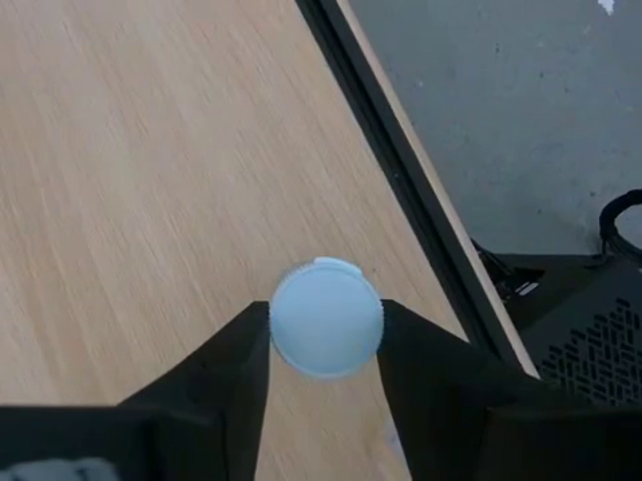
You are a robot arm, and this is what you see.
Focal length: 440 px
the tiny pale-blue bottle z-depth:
0.09m
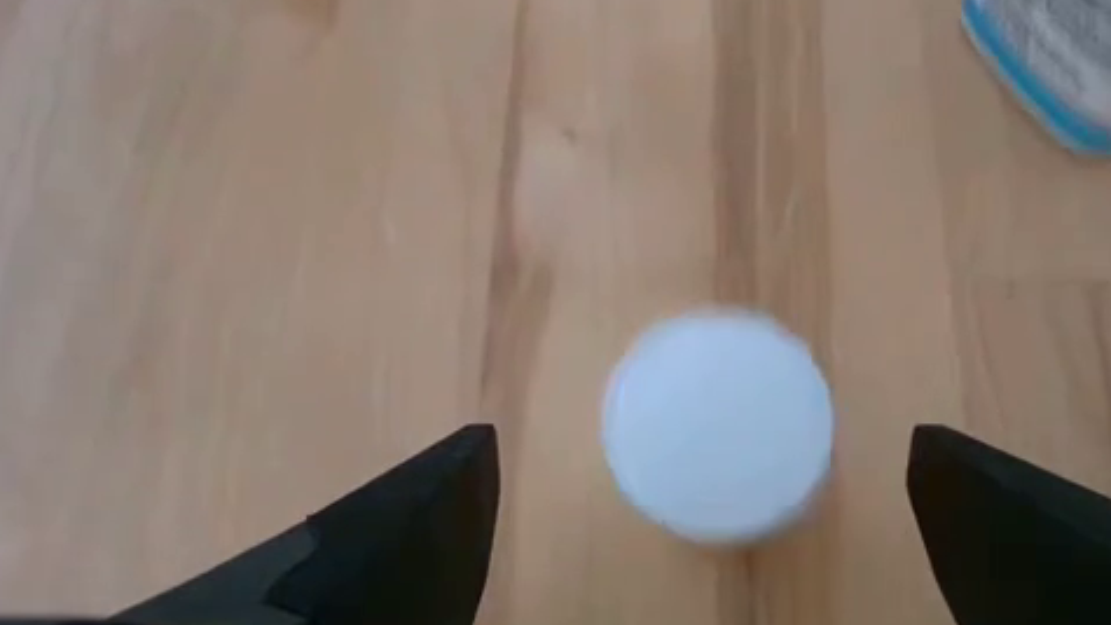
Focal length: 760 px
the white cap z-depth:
0.08m
